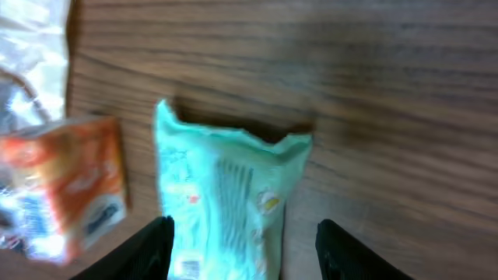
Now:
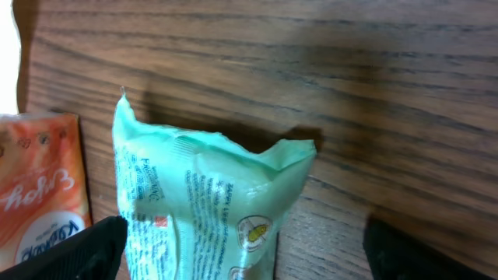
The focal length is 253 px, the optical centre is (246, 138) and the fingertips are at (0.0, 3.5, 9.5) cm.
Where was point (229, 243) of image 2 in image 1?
[249, 212]
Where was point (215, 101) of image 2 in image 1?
[232, 103]
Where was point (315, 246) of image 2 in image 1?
[313, 212]
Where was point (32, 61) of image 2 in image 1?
[75, 73]
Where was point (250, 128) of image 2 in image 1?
[261, 124]
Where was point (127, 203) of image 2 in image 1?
[165, 186]
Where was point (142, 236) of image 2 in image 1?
[178, 211]
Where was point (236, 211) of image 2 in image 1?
[254, 189]
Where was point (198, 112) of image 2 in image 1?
[218, 112]
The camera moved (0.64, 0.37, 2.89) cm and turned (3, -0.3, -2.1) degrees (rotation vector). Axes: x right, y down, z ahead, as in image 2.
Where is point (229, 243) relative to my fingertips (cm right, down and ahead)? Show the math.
Match in image 1: (249, 212)
Lens distortion: small
With the camera's turn undone = (249, 212) rotated by (-3, 0.3, 2.1) degrees = (247, 227)
Disparity in x = 247 - 229 = 18 px
Pixels from centre = 247 - 246 = 1 px
Depth = (focal length * move right - pixels from centre * move ahead) / disparity = (253 * 0.64 - 1 * 2.89) / 18 = (161.92 - 2.89) / 18 = 159.03 / 18 = 8.8 cm
Right of the camera = (x - centre x) * depth / focal length = (229 - 246) * 8.8 / 253 = -0.6 cm
Down from the camera = (y - centre y) * depth / focal length = (243 - 138) * 8.8 / 253 = 3.7 cm
Offset = (right, down, depth) - fingertips = (-0.6, 3.7, 8.8) - (0.0, 3.5, 9.5) = (-0.6, 0.2, -0.7) cm
Is that point where the fingertips would close? yes
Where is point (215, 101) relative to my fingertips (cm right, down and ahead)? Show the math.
Match in image 1: (232, 103)
Lens distortion: small
With the camera's turn undone = (232, 103) rotated by (-3, 0.3, 2.1) degrees = (234, 116)
Disparity in x = 234 - 215 = 19 px
Pixels from centre = 234 - 246 = -12 px
Depth = (focal length * move right - pixels from centre * move ahead) / disparity = (253 * 0.64 - (-12) * 2.89) / 19 = (161.92 - (-34.68)) / 19 = 196.6 / 19 = 10.3 cm
Right of the camera = (x - centre x) * depth / focal length = (215 - 246) * 10.3 / 253 = -1.3 cm
Down from the camera = (y - centre y) * depth / focal length = (101 - 138) * 10.3 / 253 = -1.5 cm
Offset = (right, down, depth) - fingertips = (-1.3, -1.5, 10.3) - (0.0, 3.5, 9.5) = (-1.3, -5.0, 0.8) cm
Is that point where the fingertips would close? no
